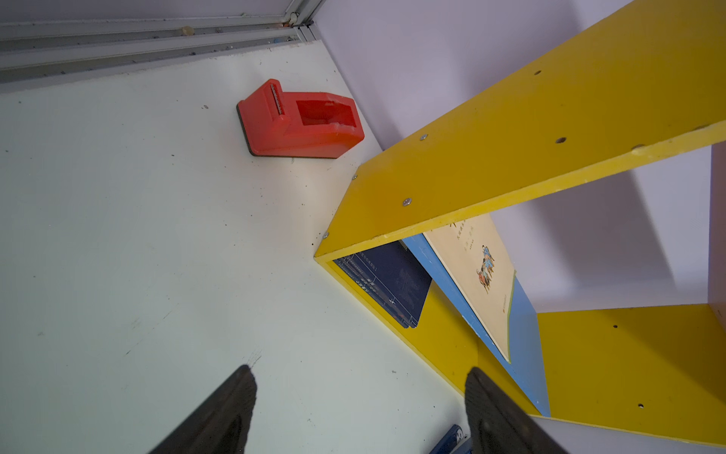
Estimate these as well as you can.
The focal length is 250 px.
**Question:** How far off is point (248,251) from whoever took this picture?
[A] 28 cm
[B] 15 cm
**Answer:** [A] 28 cm

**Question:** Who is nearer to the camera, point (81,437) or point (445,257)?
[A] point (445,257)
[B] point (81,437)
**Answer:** [B] point (81,437)

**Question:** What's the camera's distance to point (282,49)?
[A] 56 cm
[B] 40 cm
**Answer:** [B] 40 cm

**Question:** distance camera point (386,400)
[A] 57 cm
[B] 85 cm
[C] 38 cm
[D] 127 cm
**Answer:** [C] 38 cm

